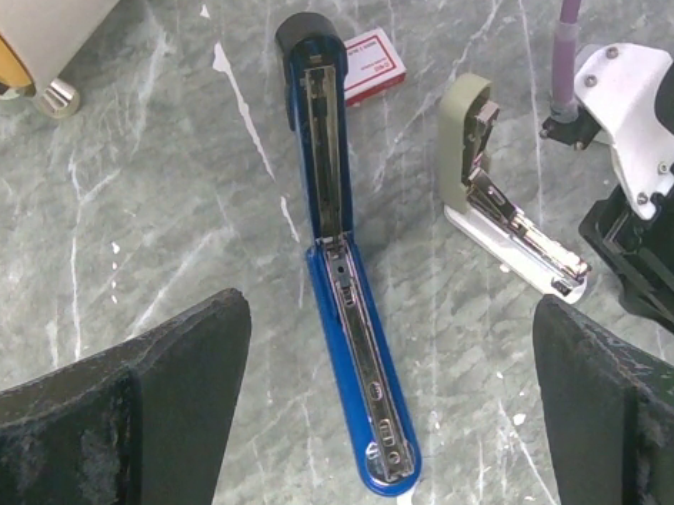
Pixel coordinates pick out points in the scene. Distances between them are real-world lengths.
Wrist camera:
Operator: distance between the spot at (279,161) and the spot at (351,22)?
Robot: about 4in
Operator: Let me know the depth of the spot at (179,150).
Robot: about 16in
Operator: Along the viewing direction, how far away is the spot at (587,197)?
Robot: about 16in
